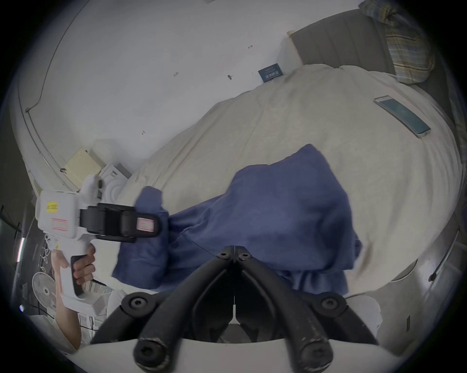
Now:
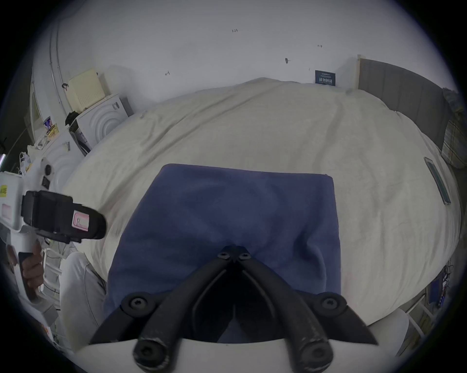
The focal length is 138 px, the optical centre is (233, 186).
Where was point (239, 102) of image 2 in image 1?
[192, 147]
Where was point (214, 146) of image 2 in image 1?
[173, 197]
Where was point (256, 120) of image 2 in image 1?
[197, 163]
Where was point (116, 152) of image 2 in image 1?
hidden
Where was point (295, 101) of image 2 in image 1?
[230, 124]
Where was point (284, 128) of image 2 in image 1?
[212, 163]
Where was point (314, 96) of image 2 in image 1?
[249, 106]
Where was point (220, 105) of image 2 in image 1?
[181, 155]
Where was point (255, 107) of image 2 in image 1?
[200, 148]
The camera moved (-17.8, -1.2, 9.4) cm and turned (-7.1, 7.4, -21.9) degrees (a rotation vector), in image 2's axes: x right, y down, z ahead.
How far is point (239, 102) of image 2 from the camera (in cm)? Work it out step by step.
In image 1: (192, 147)
Lens distortion: too large to triangulate
Depth ≈ 41.5 cm
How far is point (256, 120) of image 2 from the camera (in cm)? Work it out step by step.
In image 1: (197, 163)
Lens distortion: too large to triangulate
Depth ≈ 30.5 cm
